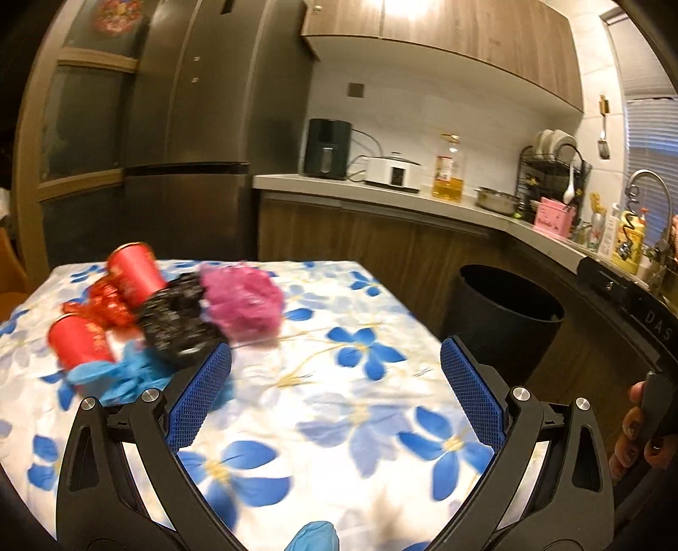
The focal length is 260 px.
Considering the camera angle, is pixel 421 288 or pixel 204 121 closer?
pixel 204 121

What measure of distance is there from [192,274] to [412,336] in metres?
0.31

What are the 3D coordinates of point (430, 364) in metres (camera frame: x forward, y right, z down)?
(0.295, 0.120, 0.120)

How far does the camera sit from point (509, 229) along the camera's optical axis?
0.77 meters

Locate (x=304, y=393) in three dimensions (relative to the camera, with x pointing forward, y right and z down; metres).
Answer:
(0.225, -0.030, 0.118)

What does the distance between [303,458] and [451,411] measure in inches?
6.10

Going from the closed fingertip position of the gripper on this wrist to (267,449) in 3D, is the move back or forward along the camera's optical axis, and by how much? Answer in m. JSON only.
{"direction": "forward", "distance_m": 0.033}

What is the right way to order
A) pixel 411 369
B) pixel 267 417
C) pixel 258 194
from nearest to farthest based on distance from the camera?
pixel 267 417 → pixel 411 369 → pixel 258 194

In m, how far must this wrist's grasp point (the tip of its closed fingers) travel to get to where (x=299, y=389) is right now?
0.13

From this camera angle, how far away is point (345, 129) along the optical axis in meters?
1.13

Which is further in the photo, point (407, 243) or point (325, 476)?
point (407, 243)

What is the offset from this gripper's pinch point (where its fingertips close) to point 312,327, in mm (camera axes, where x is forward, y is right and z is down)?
(195, -31, 40)

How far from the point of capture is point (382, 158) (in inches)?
41.52

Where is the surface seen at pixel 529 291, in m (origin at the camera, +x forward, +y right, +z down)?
(0.421, 0.397, 0.045)

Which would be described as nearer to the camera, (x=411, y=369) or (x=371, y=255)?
(x=411, y=369)

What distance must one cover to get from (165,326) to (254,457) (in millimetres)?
124

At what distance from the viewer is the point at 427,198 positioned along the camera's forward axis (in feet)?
2.73

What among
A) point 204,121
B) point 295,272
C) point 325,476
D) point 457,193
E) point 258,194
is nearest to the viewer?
point 325,476

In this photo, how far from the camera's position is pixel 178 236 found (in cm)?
90.7

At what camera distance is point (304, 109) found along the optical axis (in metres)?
1.24

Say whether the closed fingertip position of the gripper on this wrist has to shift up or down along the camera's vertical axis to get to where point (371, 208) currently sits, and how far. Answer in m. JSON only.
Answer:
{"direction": "up", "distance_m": 0.251}

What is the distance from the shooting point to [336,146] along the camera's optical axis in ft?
3.69

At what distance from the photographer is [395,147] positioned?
50.28 inches

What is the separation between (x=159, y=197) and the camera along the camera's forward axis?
0.86 metres

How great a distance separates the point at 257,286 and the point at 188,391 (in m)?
0.22

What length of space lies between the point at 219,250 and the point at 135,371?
2.686 ft

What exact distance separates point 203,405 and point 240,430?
13.0 cm
